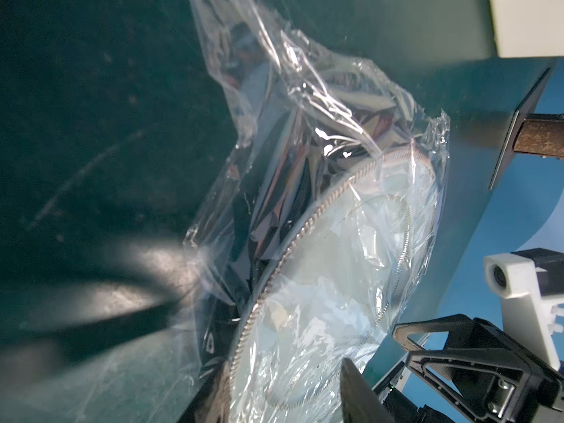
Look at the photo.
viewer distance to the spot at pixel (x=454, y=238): 41 cm.
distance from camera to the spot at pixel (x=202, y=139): 8 cm.
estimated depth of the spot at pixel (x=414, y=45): 13 cm.
